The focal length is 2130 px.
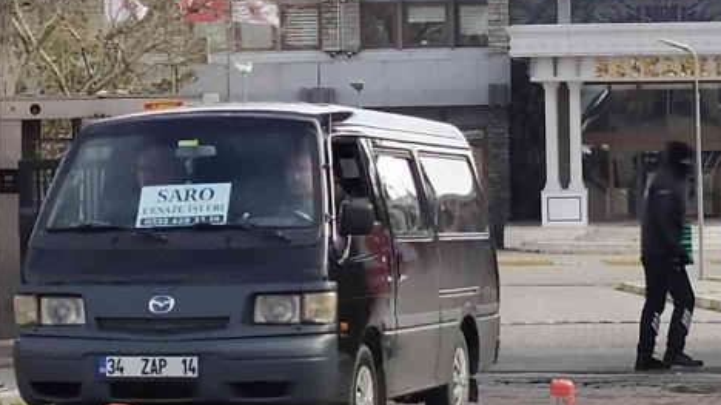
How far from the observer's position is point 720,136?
61.4 m

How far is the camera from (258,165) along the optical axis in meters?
12.5

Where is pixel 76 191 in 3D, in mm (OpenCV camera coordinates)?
(-1711, -65, 12772)

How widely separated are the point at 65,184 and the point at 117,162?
14.3 inches

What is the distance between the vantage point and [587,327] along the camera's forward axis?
25.8 meters

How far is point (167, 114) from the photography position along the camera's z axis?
12845mm

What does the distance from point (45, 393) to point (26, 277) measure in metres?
0.71

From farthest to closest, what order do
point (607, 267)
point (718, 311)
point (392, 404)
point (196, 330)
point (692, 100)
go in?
point (692, 100)
point (607, 267)
point (718, 311)
point (392, 404)
point (196, 330)

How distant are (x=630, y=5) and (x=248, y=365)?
50.0 metres

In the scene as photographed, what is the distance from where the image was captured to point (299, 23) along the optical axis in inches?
2528

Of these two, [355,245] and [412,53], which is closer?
[355,245]

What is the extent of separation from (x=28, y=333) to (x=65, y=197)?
912 millimetres

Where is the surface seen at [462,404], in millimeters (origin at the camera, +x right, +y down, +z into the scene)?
(712, 1403, 14800)

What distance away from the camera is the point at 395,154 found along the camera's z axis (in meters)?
13.8

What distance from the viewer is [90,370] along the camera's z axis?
12.0 meters

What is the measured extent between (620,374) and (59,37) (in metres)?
20.8

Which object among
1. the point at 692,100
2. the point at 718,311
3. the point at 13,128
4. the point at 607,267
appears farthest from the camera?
the point at 692,100

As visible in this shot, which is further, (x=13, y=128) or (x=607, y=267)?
(x=607, y=267)

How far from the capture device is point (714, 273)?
40.8 m

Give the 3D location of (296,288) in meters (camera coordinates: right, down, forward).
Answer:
(-0.36, 0.49, 12.00)

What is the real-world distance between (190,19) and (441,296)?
23733 millimetres

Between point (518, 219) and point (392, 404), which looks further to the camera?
point (518, 219)

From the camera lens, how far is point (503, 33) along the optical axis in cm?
6219
